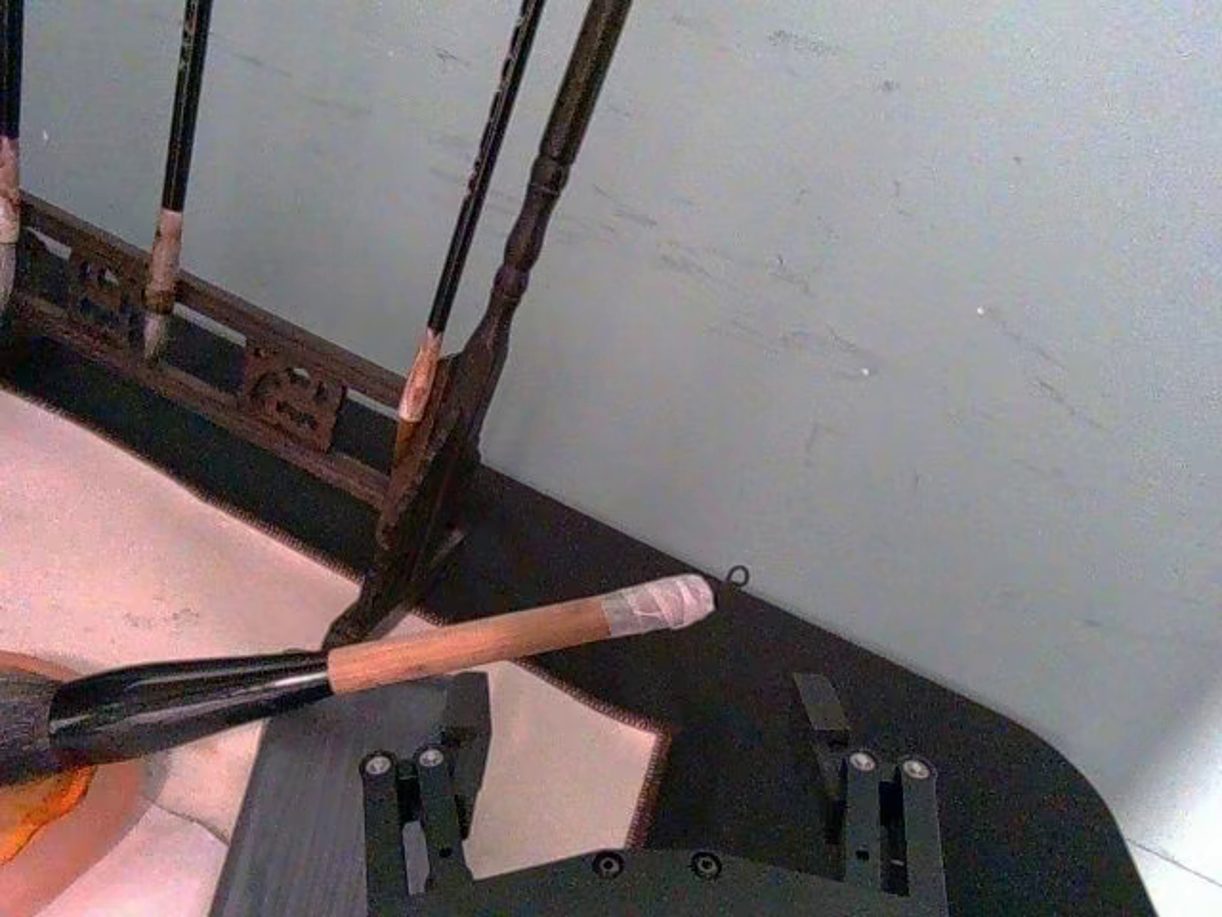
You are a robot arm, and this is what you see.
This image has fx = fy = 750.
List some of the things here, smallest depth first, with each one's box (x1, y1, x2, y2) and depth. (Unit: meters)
1. large calligraphy brush: [0, 575, 714, 785], 0.204 m
2. orange round dish: [0, 651, 141, 917], 0.209 m
3. beige felt mat: [0, 390, 666, 917], 0.309 m
4. dark wooden brush stand: [4, 0, 630, 646], 0.323 m

